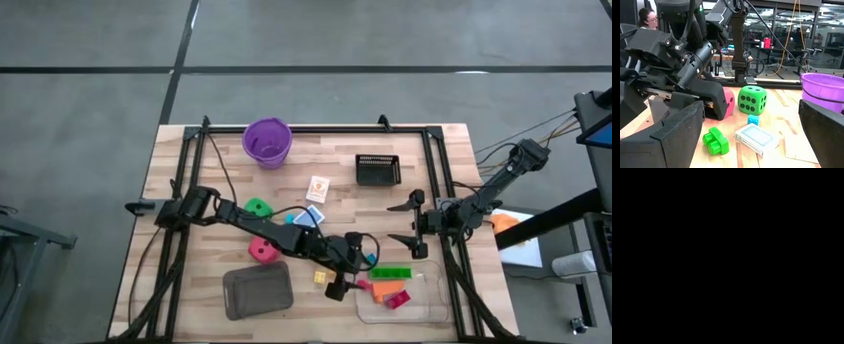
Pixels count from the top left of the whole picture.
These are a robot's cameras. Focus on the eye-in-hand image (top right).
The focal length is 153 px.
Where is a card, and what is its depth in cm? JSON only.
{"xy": [757, 136], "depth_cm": 36.8}
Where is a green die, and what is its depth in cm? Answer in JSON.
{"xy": [752, 99], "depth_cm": 48.6}
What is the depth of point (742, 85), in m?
0.750
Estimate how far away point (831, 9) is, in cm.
445.2
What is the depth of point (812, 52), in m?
4.755
